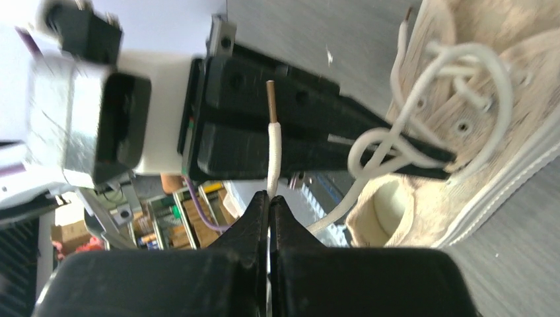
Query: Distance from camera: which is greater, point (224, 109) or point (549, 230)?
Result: Point (549, 230).
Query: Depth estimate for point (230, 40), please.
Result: 136 millimetres.
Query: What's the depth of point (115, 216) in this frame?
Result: 815 millimetres.
